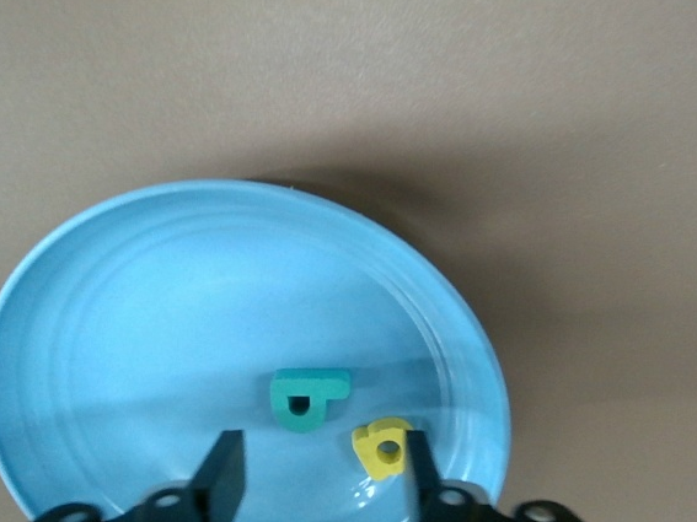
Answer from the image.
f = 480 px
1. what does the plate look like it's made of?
plastic, by the look of it
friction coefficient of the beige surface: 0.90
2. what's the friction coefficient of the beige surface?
the beige surface's friction coefficient is 0.90.
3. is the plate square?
no, it's round
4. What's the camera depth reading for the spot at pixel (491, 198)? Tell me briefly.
Maybe 6.6 in.
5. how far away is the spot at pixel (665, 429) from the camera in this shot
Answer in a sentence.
Its depth is about 7.5 in.
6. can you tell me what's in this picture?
a robot gripper's black fingers reach over a round blue plate holding a teal piece and a yellow piece, each with a hole, on a plain beige surface.
